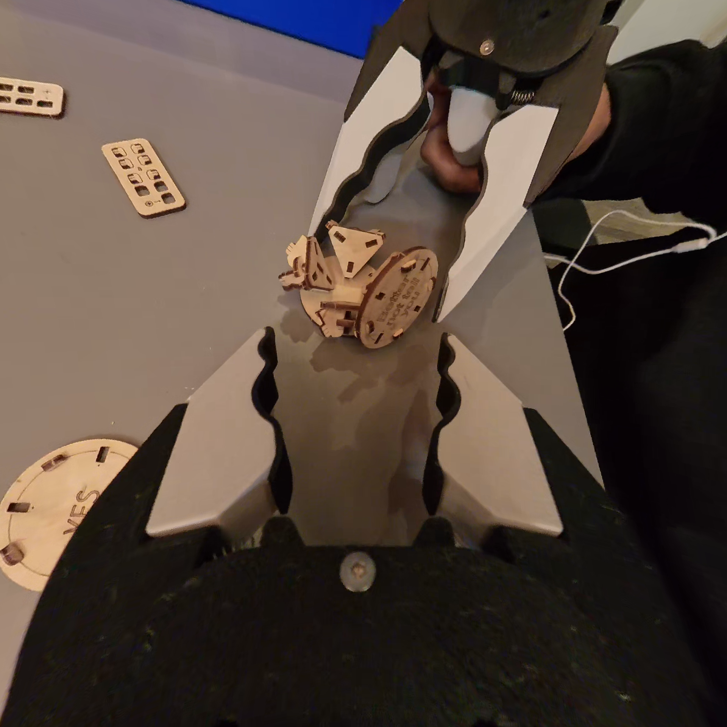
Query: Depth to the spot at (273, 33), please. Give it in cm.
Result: 25.2 cm
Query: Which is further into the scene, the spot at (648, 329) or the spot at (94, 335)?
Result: the spot at (648, 329)
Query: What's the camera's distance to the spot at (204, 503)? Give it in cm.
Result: 6.4 cm
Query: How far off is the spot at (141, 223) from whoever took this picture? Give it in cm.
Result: 16.7 cm
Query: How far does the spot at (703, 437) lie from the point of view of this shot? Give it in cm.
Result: 16.4 cm
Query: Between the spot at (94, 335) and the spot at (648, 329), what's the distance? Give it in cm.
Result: 32.1 cm
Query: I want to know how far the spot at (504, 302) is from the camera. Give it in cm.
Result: 21.6 cm
